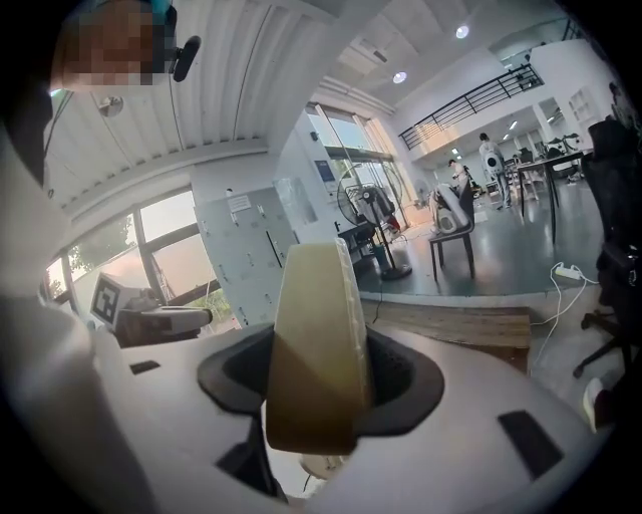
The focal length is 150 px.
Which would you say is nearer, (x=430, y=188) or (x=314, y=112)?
(x=314, y=112)

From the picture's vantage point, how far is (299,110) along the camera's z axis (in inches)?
58.61

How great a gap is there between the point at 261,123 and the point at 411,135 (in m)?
5.932

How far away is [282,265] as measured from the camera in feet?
5.133

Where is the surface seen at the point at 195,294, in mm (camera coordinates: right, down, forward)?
(-1691, 595, 1644)

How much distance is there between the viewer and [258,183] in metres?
2.001

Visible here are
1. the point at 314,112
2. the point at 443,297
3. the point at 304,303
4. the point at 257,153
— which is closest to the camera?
the point at 304,303

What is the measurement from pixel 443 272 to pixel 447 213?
2.148ft

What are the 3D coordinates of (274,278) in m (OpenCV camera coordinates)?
(-0.484, 0.292, 1.515)

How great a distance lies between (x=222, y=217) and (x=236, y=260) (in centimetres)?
45.7

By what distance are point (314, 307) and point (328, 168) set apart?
3.107m

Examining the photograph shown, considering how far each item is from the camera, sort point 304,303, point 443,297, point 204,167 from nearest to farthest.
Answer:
1. point 304,303
2. point 443,297
3. point 204,167

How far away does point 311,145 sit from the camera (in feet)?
8.587

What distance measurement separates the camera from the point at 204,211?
49.11 inches

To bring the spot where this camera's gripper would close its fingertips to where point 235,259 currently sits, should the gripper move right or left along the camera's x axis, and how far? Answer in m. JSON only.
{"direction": "left", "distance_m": 0.825}

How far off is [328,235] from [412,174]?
5.140 meters

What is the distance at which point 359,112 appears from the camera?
427.9 cm

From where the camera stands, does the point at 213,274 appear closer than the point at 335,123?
Yes

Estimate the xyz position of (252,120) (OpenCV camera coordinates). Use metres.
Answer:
(-0.938, -1.768, 1.581)

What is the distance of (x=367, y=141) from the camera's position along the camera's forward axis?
168.82 inches

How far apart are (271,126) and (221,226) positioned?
5.446 ft

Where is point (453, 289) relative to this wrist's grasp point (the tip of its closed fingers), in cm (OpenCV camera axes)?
(110.2, 27.0, 88.3)

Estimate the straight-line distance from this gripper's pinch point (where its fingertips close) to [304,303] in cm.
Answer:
2.8

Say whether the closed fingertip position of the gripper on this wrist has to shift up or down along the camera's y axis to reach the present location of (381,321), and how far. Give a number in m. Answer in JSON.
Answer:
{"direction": "down", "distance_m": 0.588}

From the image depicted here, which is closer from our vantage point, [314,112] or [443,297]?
[443,297]

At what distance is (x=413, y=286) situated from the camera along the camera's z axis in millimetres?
1361

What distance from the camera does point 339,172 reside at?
3.309 m
